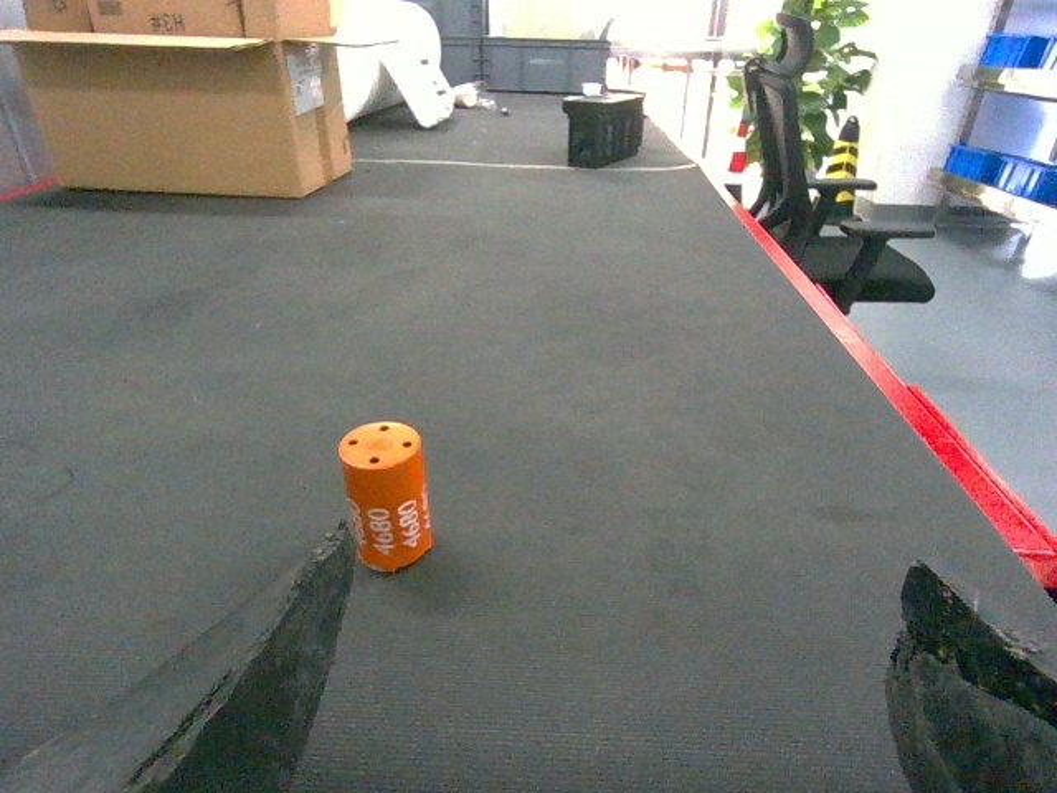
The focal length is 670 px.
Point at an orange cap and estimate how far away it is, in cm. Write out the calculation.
Position in the image: (383, 498)
Edges: (376, 421), (400, 569)
Apparent size = sqrt((400 - 376)^2 + (569 - 421)^2) = 150 px
Physical size: about 8.8 cm
Distance from the camera = focal length * physical size / apparent size = 670 * 8.8 / 150 = 39.3 cm
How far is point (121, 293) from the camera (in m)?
0.770
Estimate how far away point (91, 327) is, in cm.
68.5
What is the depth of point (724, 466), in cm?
49.4
